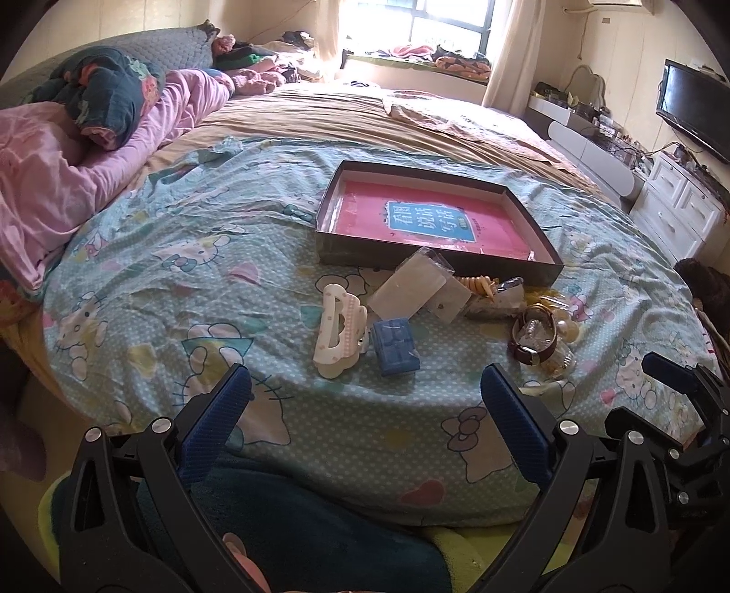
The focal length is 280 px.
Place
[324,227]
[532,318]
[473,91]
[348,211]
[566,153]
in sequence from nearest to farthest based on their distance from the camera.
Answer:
[532,318]
[324,227]
[348,211]
[566,153]
[473,91]

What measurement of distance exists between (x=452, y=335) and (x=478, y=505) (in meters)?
0.164

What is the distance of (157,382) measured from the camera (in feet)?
0.629

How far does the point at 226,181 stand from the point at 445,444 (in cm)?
50.9

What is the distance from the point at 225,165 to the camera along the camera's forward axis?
1.581 feet

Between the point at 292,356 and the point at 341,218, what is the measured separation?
21.4 cm

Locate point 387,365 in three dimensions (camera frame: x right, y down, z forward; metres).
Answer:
(0.017, 0.055, 0.204)

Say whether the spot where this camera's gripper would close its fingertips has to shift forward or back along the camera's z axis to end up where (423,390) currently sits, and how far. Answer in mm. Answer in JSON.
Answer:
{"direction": "forward", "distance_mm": 77}

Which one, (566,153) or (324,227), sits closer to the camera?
(324,227)

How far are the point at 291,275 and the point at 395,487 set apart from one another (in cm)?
22.5

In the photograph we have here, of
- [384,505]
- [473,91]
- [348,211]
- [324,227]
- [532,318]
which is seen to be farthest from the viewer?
[473,91]

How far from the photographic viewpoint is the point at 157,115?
0.483 m

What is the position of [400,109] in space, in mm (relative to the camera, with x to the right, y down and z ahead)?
(123, -618, 812)

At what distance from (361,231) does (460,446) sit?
266mm

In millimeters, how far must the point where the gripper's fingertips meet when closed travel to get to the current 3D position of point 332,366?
83

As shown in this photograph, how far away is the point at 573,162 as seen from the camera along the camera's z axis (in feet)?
4.907

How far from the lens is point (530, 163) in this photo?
2.302ft

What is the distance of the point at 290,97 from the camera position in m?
1.063

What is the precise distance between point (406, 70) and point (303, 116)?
7.183ft

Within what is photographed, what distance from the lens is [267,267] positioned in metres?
0.288

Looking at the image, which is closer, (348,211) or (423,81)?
(348,211)

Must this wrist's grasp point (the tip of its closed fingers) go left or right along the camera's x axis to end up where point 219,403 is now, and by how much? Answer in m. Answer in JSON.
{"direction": "left", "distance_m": 0.049}

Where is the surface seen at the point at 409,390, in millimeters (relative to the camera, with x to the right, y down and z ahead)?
(35, 77, 206)

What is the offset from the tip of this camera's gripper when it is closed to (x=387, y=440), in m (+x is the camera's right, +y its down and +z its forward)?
(0.018, 0.079, 0.061)

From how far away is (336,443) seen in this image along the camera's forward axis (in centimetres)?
18.9

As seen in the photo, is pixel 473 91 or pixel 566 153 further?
pixel 473 91

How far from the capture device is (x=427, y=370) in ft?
0.734
